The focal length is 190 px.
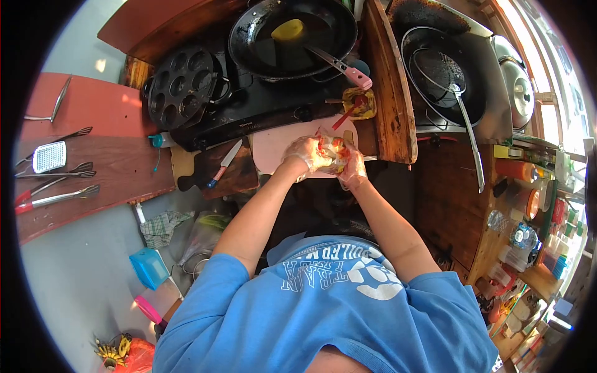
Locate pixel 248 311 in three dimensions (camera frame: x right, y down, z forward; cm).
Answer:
(-7.9, 15.6, 20.8)

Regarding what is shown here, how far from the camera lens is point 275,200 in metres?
0.408

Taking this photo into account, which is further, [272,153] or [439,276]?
[272,153]

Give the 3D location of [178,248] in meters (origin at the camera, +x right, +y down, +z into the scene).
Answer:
(-0.613, 0.264, 0.720)

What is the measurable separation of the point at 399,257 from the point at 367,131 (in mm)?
405

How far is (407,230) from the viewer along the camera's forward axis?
0.384 meters

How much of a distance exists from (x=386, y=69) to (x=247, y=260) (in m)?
0.530

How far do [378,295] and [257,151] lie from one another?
0.547 m

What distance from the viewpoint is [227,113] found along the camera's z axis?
521mm

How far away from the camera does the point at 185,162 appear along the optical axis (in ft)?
2.039

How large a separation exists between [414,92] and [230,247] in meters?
0.665

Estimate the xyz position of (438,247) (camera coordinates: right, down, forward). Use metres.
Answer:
(0.781, 0.334, 0.929)

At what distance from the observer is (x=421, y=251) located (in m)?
0.344

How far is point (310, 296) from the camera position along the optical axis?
24.9 centimetres

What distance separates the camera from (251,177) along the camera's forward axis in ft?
2.022

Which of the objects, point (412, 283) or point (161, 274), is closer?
point (412, 283)

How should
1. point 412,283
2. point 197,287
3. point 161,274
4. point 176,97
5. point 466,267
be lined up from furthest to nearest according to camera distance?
point 466,267, point 161,274, point 176,97, point 412,283, point 197,287

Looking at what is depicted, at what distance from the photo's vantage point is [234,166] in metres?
0.622

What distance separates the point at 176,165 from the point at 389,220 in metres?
0.767

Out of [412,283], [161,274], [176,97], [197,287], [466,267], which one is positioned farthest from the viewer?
[466,267]

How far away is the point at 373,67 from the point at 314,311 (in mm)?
585

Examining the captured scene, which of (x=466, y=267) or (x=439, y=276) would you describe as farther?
(x=466, y=267)

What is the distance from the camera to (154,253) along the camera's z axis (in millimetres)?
505
